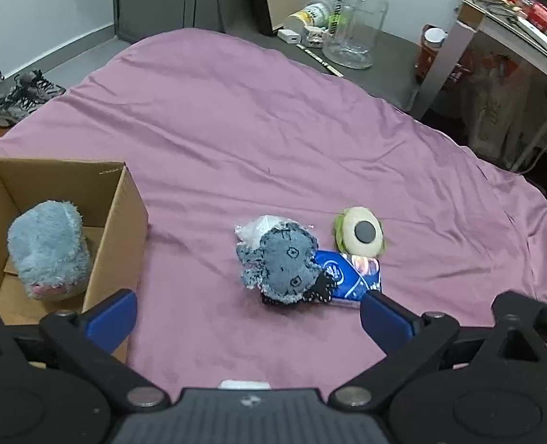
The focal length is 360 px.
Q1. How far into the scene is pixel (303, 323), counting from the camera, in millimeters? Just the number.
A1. 320

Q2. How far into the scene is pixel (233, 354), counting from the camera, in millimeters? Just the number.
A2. 293

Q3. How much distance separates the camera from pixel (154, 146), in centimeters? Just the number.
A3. 42.7

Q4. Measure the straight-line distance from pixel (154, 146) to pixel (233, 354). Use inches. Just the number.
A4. 10.9

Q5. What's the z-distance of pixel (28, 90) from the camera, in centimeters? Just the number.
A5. 99.6

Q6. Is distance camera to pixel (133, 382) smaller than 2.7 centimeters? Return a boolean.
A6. false

